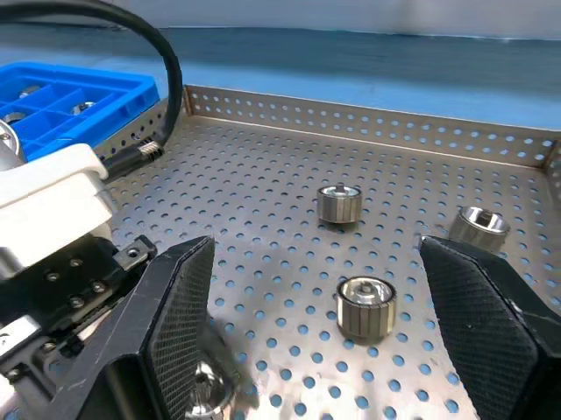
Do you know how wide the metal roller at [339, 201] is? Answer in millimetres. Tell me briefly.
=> Probably around 34 mm.
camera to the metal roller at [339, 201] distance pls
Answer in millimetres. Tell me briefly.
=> Roughly 266 mm.
